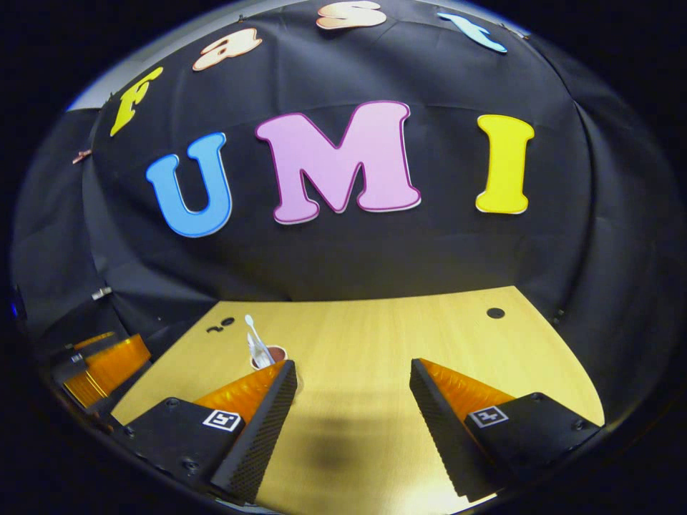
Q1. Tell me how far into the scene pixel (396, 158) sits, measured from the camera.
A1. 46.0 centimeters.

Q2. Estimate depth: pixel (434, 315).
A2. 56.9 centimeters.

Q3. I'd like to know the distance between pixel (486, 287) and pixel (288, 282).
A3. 62.2 centimeters.

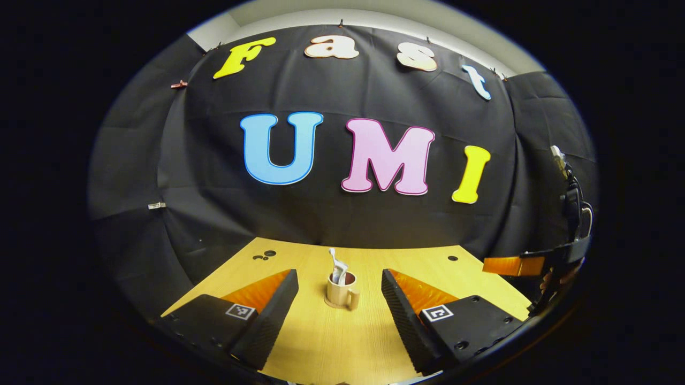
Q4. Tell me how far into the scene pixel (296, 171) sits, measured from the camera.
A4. 61.7 centimeters.

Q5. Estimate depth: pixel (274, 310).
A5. 8.0 centimeters.

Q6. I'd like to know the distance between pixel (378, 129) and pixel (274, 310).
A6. 65.1 centimeters.

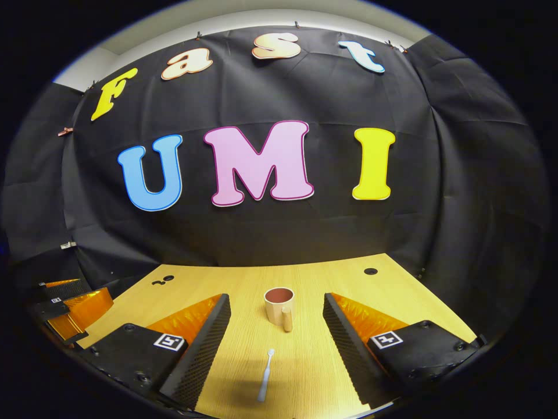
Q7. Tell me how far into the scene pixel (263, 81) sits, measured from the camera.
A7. 50.3 centimeters.

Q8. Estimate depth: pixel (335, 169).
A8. 61.5 centimeters.

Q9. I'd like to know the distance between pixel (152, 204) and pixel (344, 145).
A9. 74.1 centimeters.

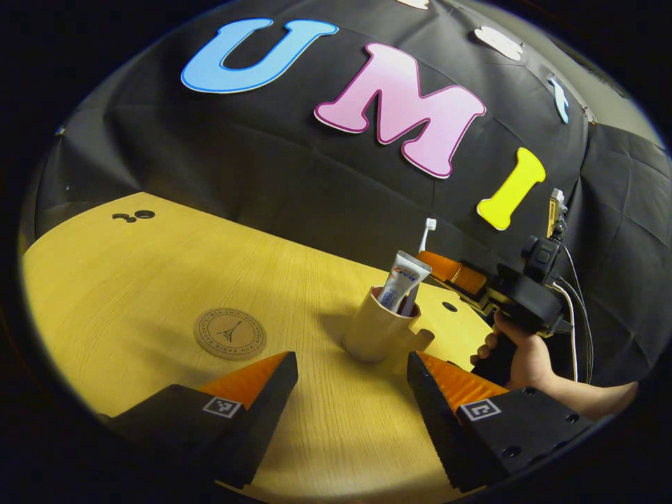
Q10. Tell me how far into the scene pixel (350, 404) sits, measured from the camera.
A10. 18.7 centimeters.

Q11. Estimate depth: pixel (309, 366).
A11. 23.0 centimeters.

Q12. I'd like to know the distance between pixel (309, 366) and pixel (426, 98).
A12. 60.5 centimeters.

